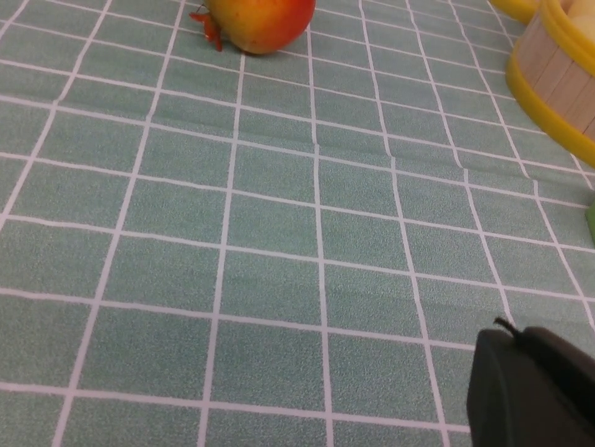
The point at (589, 162) is more remote from the camera than the point at (587, 336) by 4.5 inches.
The point at (247, 73) is more remote from the camera than the point at (282, 406) by 6.1 inches.
The basket at (590, 105) is more remote from the camera than the point at (179, 195) by 4.1 inches.
The point at (393, 315) is more remote from the camera than the point at (476, 416) by 5.8 inches.
The vector from the point at (589, 162) to the basket at (590, 105) has a length of 1.5 inches.
